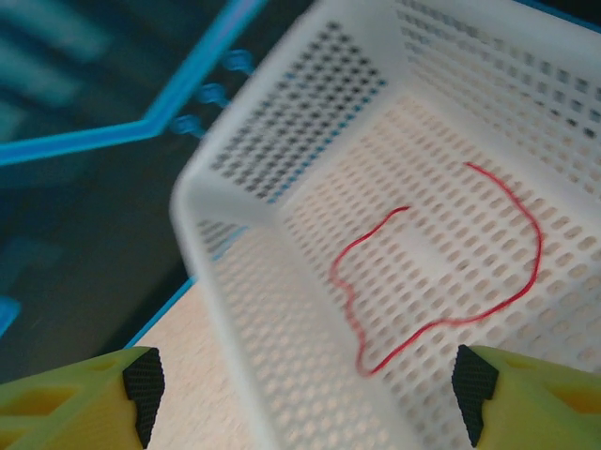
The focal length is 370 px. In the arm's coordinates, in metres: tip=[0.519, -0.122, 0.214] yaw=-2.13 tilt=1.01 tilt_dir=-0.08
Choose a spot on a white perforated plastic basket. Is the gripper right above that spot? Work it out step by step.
White perforated plastic basket: pixel (358, 122)
Going straight down, the gripper lands at: (484, 373)
Error right in the image ≈ -0.069 m
Error up in the image ≈ 0.226 m
Image right, in the arm's axes = (cos(yaw), sin(yaw)) = (cos(-2.13), sin(-2.13)) = (-0.531, -0.848)
Image up, in the arm's axes = (-sin(yaw), cos(yaw)) = (0.848, -0.531)
Move = error right * image right + error up * image up = -0.069 * (-0.531, -0.848) + 0.226 * (0.848, -0.531) = (0.228, -0.061) m
New position = tip + move = (0.519, -0.122) + (0.228, -0.061) = (0.747, -0.183) m
Length of the move = sqrt(0.228^2 + (-0.061)^2) = 0.236 m
Lined up (within 0.02 m)? 0.236 >= 0.02, so no
